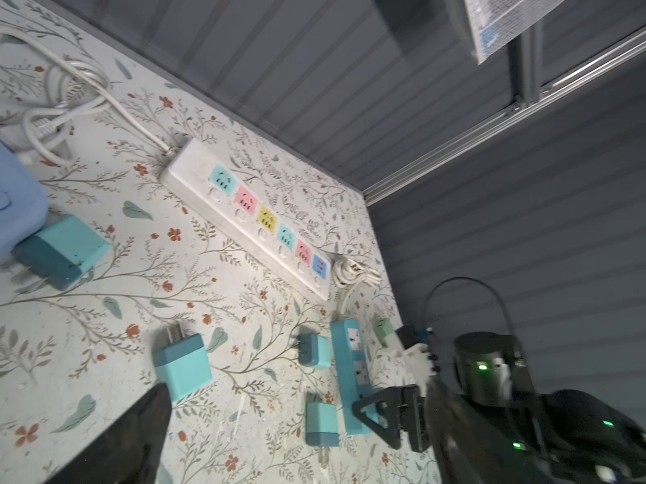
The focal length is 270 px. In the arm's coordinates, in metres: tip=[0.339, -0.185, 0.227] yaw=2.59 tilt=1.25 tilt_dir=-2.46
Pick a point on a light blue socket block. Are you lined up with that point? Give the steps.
Light blue socket block: at (182, 368)
Spot straight below the gripper: (101, 436)
Offset right in the picture ≈ 0.041 m
Offset up in the picture ≈ 0.049 m
Picture right, in the arm's axes = (cos(yaw), sin(yaw)) = (cos(2.59), sin(2.59)) = (-0.852, 0.524)
Picture up, in the arm's axes = (-sin(yaw), cos(yaw)) = (-0.524, -0.852)
Move = offset right * picture right + offset up * picture up = 0.041 * (-0.852, 0.524) + 0.049 * (-0.524, -0.852) = (-0.061, -0.020) m
Target = tip + move = (0.339, -0.185) + (-0.061, -0.020) = (0.278, -0.205) m
Length of the move = sqrt((-0.061)^2 + (-0.020)^2) = 0.064 m
Lined up (within 0.02 m)? 0.064 >= 0.02, so no
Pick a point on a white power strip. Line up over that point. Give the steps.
White power strip: at (196, 175)
Spot straight below the gripper: (101, 436)
Offset right in the picture ≈ -0.002 m
Offset up in the picture ≈ 0.253 m
Picture right, in the arm's axes = (cos(yaw), sin(yaw)) = (cos(2.59), sin(2.59)) = (-0.852, 0.524)
Picture up, in the arm's axes = (-sin(yaw), cos(yaw)) = (-0.524, -0.852)
Move = offset right * picture right + offset up * picture up = -0.002 * (-0.852, 0.524) + 0.253 * (-0.524, -0.852) = (-0.131, -0.217) m
Target = tip + move = (0.339, -0.185) + (-0.131, -0.217) = (0.208, -0.402) m
Length of the move = sqrt((-0.131)^2 + (-0.217)^2) = 0.253 m
Lined up before moving (within 0.02 m)? 0.253 >= 0.02, so no
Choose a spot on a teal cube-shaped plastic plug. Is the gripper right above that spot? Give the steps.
Teal cube-shaped plastic plug: at (314, 345)
Spot straight below the gripper: (101, 436)
Offset right in the picture ≈ 0.229 m
Offset up in the picture ≈ 0.110 m
Picture right, in the arm's axes = (cos(yaw), sin(yaw)) = (cos(2.59), sin(2.59)) = (-0.852, 0.524)
Picture up, in the arm's axes = (-sin(yaw), cos(yaw)) = (-0.524, -0.852)
Move = offset right * picture right + offset up * picture up = 0.229 * (-0.852, 0.524) + 0.110 * (-0.524, -0.852) = (-0.253, 0.026) m
Target = tip + move = (0.339, -0.185) + (-0.253, 0.026) = (0.086, -0.159) m
Length of the move = sqrt((-0.253)^2 + 0.026^2) = 0.254 m
Lined up (within 0.02 m)? 0.254 >= 0.02, so no
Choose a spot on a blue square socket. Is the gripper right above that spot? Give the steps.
Blue square socket: at (220, 177)
Spot straight below the gripper: (101, 436)
Offset right in the picture ≈ 0.030 m
Offset up in the picture ≈ 0.276 m
Picture right, in the arm's axes = (cos(yaw), sin(yaw)) = (cos(2.59), sin(2.59)) = (-0.852, 0.524)
Picture up, in the arm's axes = (-sin(yaw), cos(yaw)) = (-0.524, -0.852)
Move = offset right * picture right + offset up * picture up = 0.030 * (-0.852, 0.524) + 0.276 * (-0.524, -0.852) = (-0.170, -0.219) m
Target = tip + move = (0.339, -0.185) + (-0.170, -0.219) = (0.169, -0.404) m
Length of the move = sqrt((-0.170)^2 + (-0.219)^2) = 0.277 m
Lined up (within 0.02 m)? 0.277 >= 0.02, so no
